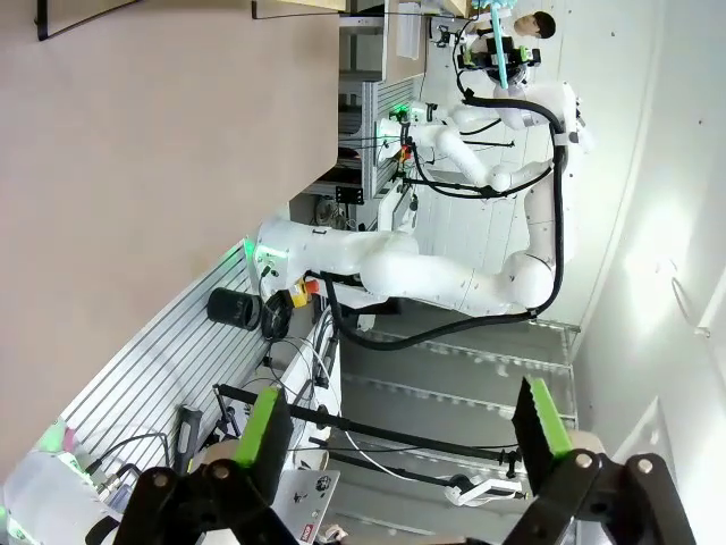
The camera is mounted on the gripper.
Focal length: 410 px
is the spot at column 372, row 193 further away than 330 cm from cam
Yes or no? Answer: No
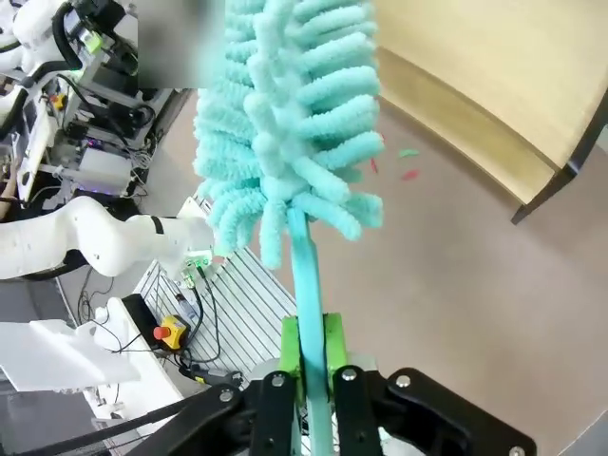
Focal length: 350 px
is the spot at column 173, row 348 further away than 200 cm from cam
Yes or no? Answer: No
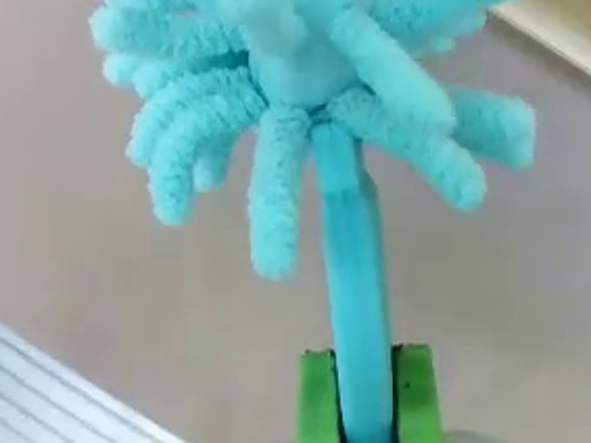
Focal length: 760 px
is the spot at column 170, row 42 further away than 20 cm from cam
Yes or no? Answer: No
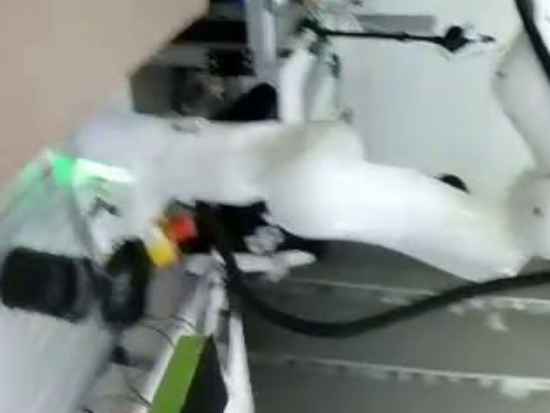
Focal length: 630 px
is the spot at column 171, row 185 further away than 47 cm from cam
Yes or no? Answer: Yes
